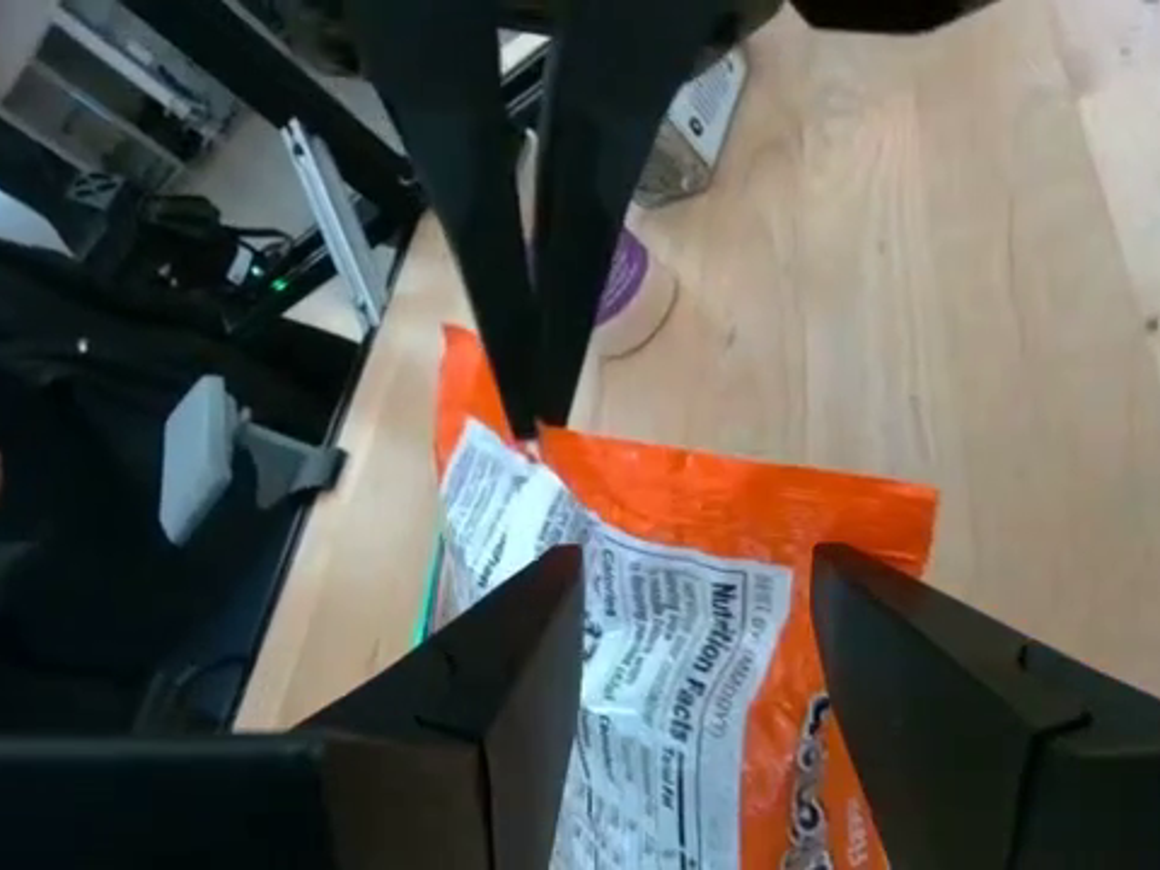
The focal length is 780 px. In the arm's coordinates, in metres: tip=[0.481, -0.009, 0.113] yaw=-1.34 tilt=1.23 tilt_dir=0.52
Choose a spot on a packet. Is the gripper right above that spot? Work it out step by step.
Packet: at (687, 602)
Where the gripper would land: (731, 601)
Offset right in the image ≈ -0.009 m
Offset up in the image ≈ 0.003 m
Image right, in the arm's axes = (cos(yaw), sin(yaw)) = (cos(-1.34), sin(-1.34)) = (0.229, -0.973)
Image up, in the arm's axes = (-sin(yaw), cos(yaw)) = (0.973, 0.229)
Move = offset right × image right + offset up × image up = -0.009 × (0.229, -0.973) + 0.003 × (0.973, 0.229) = (0.001, 0.009) m
Target = tip + move = (0.481, -0.009) + (0.001, 0.009) = (0.482, 0.000) m
Length of the move = √(0.001² + 0.009²) = 0.009 m
Lined up (within 0.02 m)? 0.009 < 0.02, so yes
